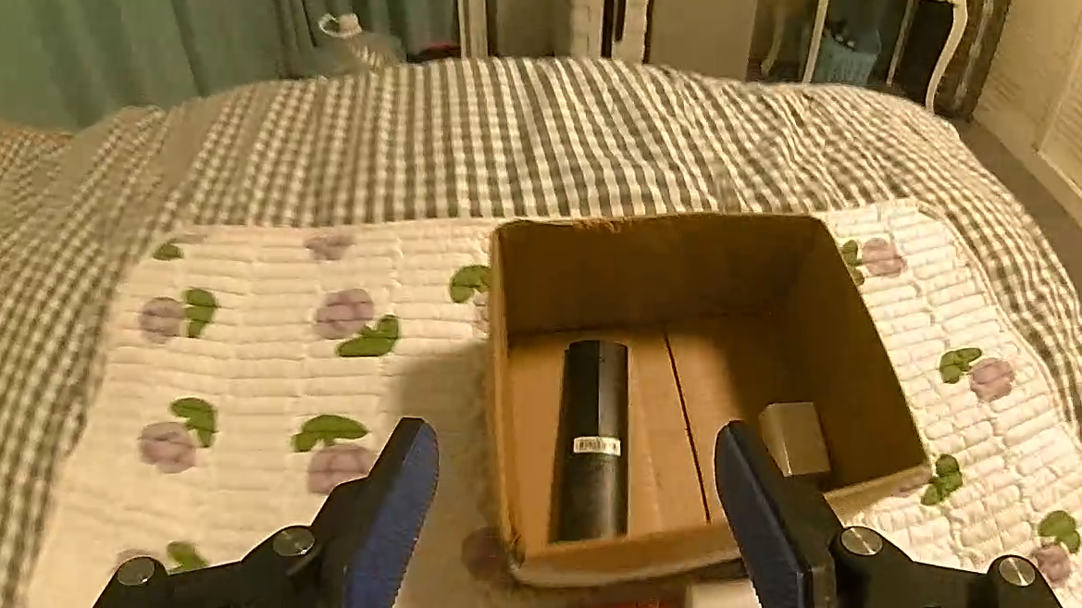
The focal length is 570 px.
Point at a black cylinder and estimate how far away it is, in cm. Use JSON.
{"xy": [592, 410], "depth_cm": 35.9}
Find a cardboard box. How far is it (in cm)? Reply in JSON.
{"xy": [736, 314], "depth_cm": 42.5}
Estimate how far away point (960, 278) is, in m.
0.432
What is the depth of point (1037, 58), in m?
1.685
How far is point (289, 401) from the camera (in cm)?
35.8
